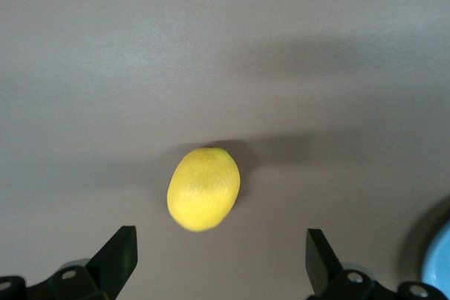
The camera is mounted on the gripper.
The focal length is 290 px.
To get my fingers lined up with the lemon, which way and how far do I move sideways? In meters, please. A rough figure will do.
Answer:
left: 0.02 meters
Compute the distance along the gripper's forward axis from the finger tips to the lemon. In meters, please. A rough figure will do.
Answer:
0.08 meters
